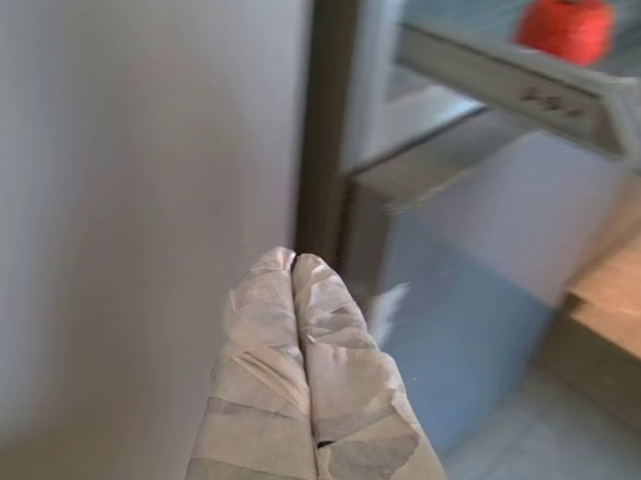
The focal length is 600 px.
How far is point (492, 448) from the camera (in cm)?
121.8
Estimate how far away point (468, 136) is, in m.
0.572
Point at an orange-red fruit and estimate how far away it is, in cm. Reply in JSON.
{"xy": [566, 29], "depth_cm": 49.6}
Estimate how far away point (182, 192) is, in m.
0.431
